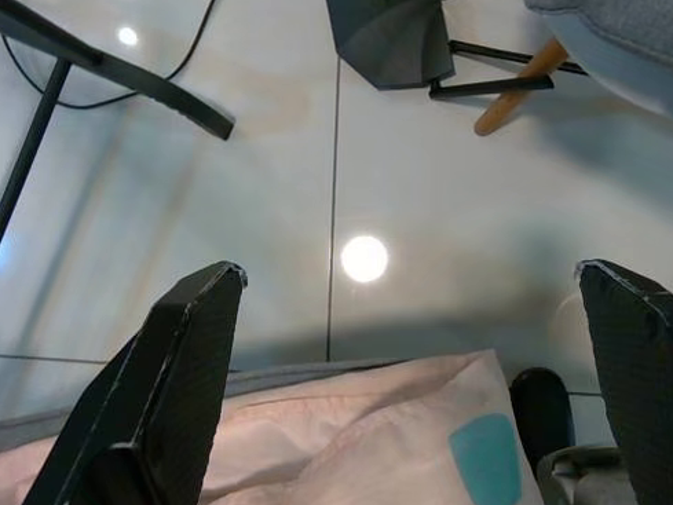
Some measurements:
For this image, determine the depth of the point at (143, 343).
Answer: 0.082 m
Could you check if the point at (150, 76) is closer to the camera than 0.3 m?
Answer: nope
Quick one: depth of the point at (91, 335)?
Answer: 0.832 m
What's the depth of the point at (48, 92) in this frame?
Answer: 0.715 m
